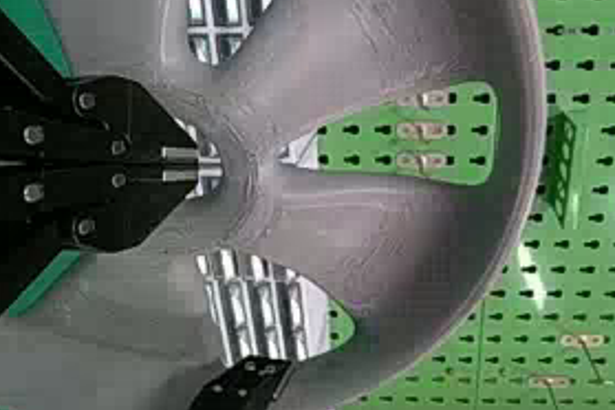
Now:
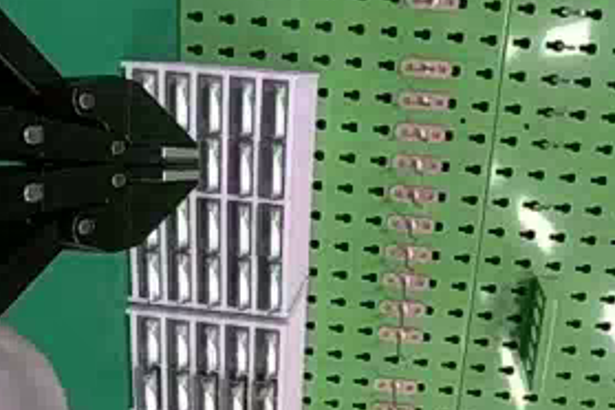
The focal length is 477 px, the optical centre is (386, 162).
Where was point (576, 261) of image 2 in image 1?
[597, 154]
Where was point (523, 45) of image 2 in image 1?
out of view
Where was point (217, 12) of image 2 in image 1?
out of view
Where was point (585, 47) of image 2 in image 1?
out of view
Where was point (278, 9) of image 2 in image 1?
out of view
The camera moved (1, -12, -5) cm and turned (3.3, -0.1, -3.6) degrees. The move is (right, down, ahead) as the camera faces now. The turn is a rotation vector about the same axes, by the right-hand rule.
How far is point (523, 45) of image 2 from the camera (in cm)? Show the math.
Same point in image 1: out of view, so can't triangulate
Depth ≈ 73.1 cm
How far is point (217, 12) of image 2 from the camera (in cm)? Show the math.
Same point in image 1: out of view, so can't triangulate
Depth ≈ 72.1 cm
